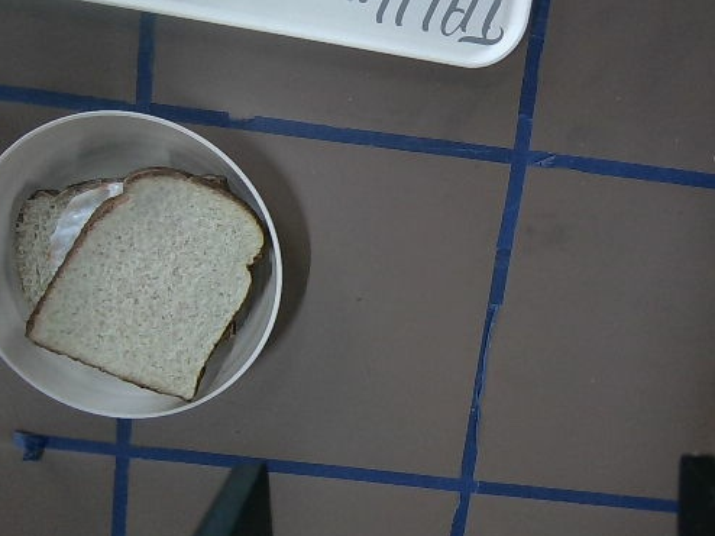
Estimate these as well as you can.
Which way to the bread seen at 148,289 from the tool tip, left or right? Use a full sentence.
Relative to my fingers, the bread seen at 148,289 is on my left.

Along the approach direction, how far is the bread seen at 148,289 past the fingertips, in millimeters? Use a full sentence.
Projected onto the approach axis, the distance from the fingertips to the bread seen at 148,289 comes to 253 mm.

